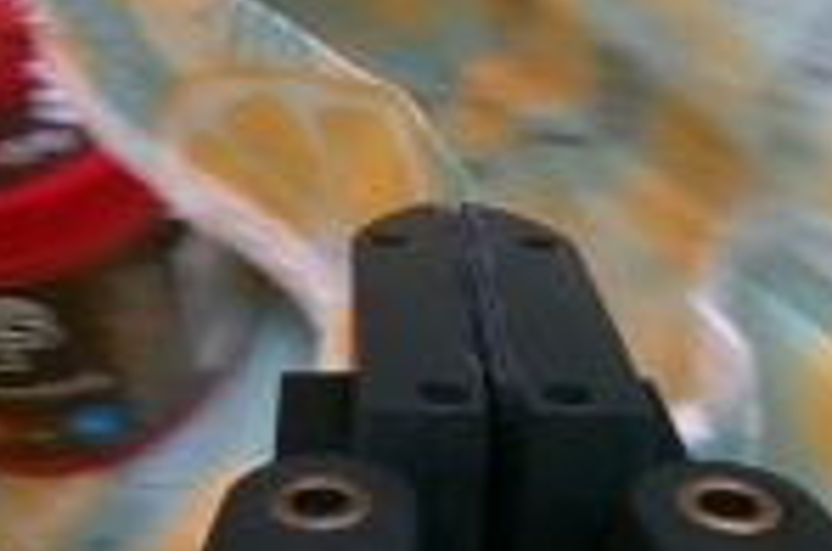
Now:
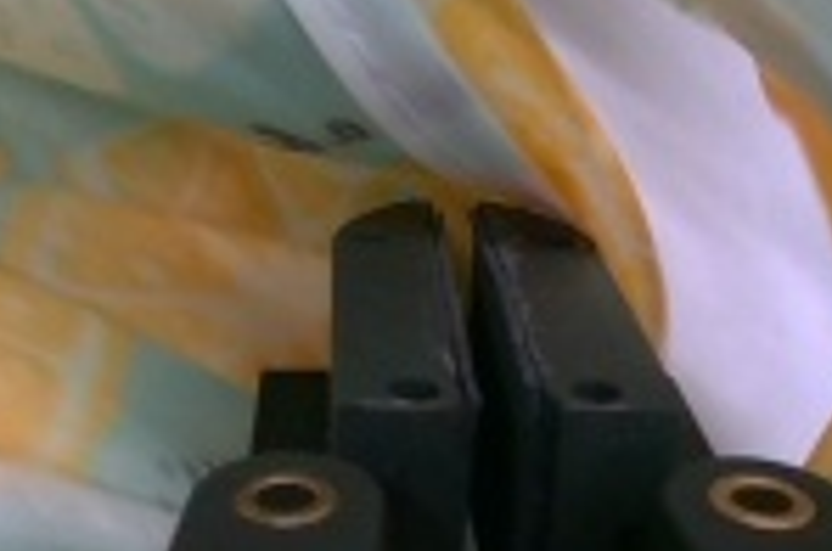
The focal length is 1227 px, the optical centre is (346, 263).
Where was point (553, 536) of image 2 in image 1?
on the gripper
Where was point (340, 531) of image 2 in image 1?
on the gripper
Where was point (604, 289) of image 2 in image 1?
on the gripper
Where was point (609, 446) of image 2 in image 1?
on the gripper
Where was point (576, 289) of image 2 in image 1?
on the gripper
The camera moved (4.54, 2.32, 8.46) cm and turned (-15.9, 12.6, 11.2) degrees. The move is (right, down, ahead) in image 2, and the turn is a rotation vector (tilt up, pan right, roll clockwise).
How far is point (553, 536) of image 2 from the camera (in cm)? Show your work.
Match in image 1: it moves with the camera, so can't triangulate
Depth ≈ 7.6 cm
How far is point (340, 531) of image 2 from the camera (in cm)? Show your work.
Match in image 1: it moves with the camera, so can't triangulate
Depth ≈ 6.8 cm
